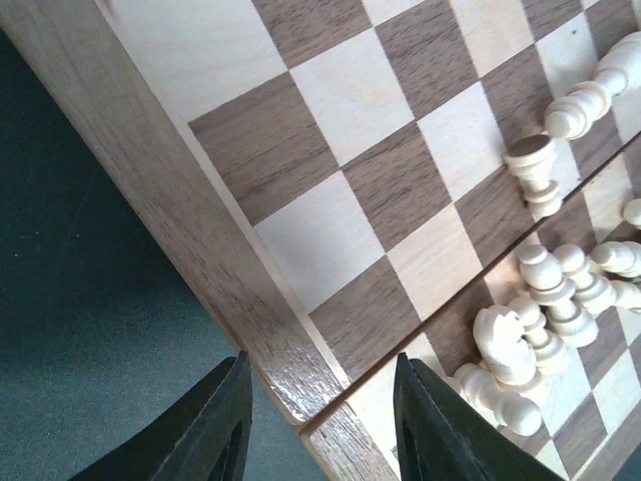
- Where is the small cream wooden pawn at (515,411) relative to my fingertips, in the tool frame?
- right: 59 mm, down: 28 mm, forward: 15 mm
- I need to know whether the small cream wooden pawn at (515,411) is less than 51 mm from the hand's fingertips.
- no
